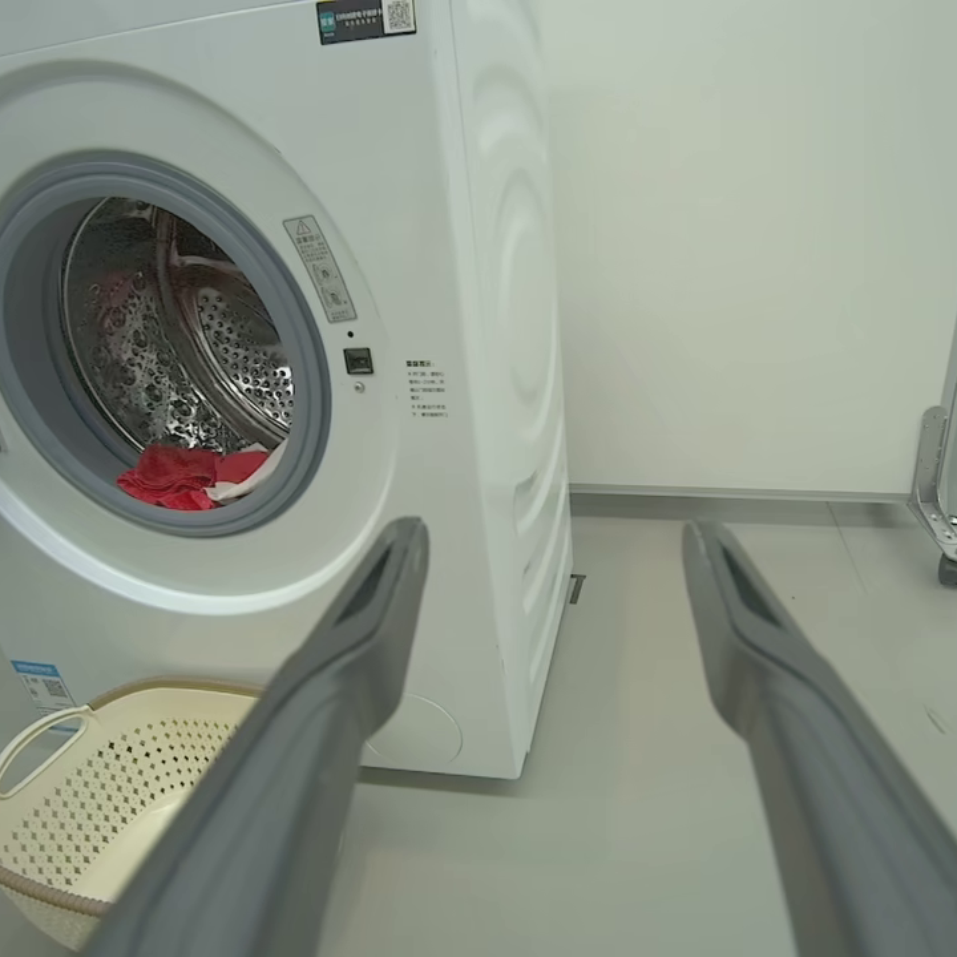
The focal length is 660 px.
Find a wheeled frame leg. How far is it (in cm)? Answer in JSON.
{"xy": [935, 423], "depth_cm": 100.8}
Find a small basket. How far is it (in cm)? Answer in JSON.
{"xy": [55, 839], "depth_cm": 57.4}
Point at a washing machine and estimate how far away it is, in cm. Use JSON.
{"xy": [320, 208], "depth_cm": 45.4}
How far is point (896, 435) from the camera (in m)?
1.026
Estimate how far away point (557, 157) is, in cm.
91.4
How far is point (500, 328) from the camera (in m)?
0.550
